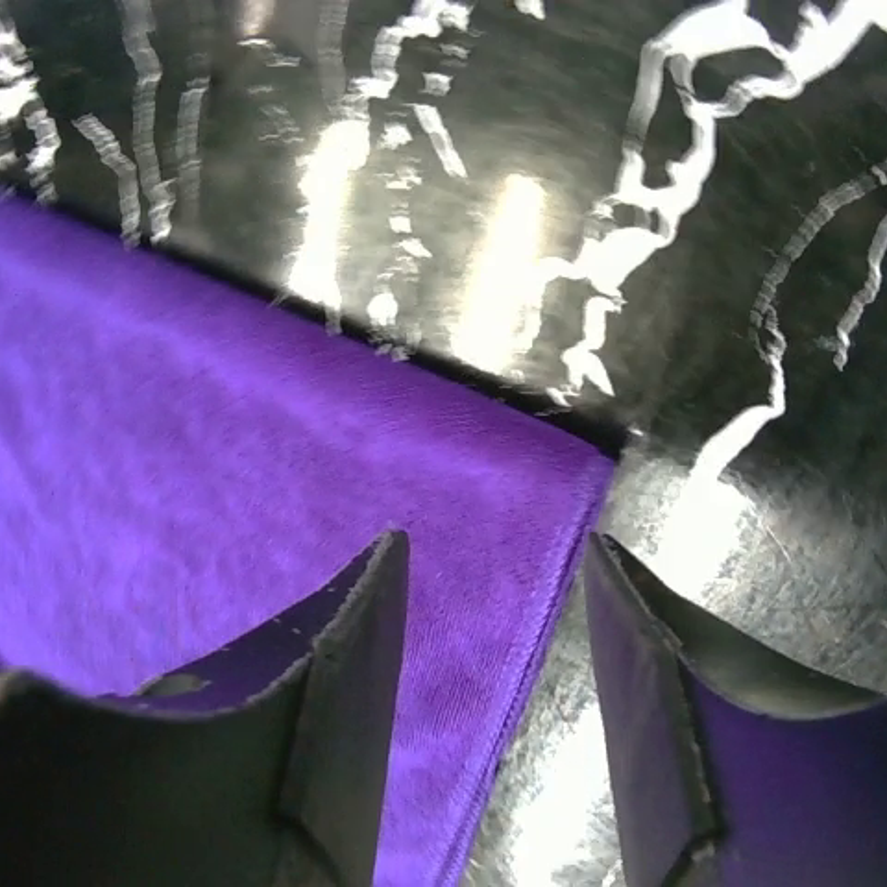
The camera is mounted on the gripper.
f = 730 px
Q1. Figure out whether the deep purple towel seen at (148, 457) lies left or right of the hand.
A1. left

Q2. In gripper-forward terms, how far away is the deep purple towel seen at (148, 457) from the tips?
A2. ~2.9 inches

